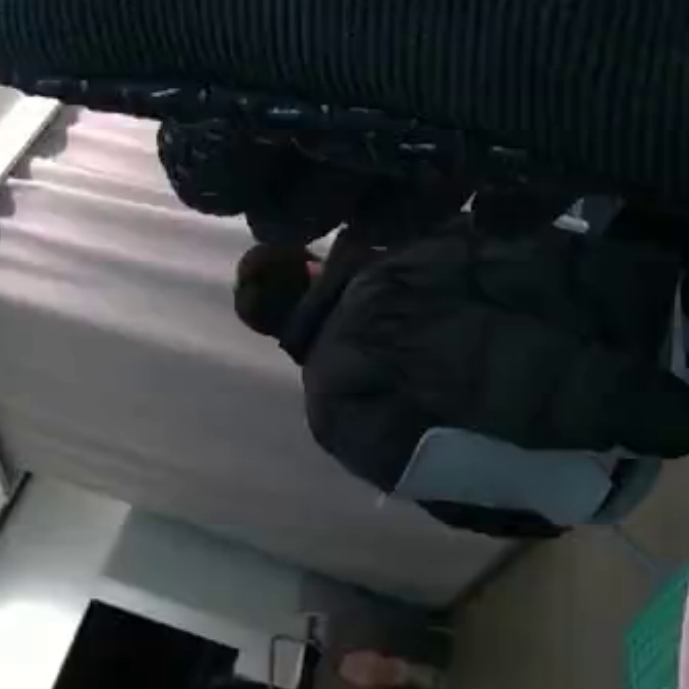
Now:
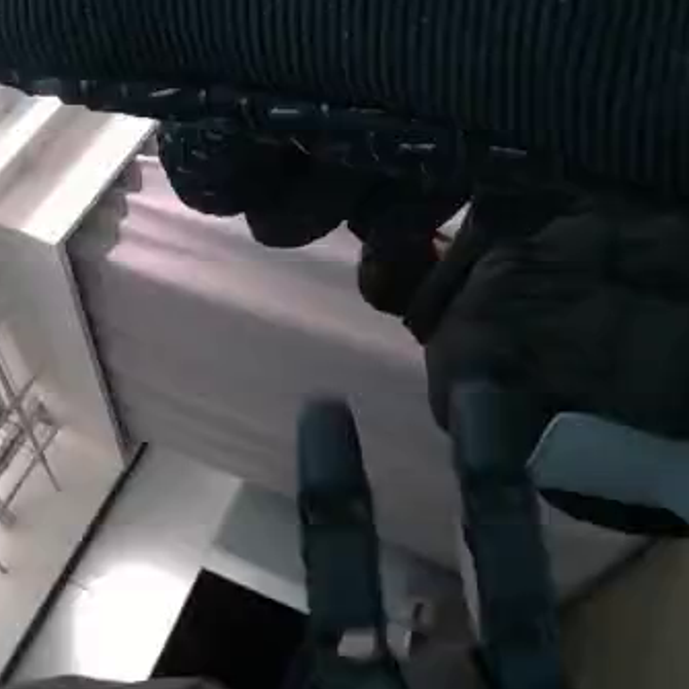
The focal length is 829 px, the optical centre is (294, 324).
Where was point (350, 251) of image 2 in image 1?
[230, 275]
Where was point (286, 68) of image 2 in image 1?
on the gripper
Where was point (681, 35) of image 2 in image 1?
on the gripper
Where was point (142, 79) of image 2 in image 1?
on the gripper
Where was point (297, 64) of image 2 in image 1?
on the gripper
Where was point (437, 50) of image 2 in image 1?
on the gripper
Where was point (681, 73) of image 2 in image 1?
on the gripper
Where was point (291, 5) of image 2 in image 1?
on the gripper
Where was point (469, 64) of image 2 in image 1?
on the gripper
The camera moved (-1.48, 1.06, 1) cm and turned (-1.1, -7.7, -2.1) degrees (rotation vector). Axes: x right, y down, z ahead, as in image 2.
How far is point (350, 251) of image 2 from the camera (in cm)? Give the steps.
Same point in image 1: (230, 275)
Lens distortion: small
Corrected for the turn = (230, 275) rotated by (1.1, 7.7, 2.1) degrees = (344, 259)
Shift in y = 259 - 251 = 8 px, too small to triangulate
Depth ~ 169.5 cm
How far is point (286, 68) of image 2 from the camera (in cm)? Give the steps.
Same point in image 1: it moves with the camera, so can't triangulate
Depth ~ 6.7 cm
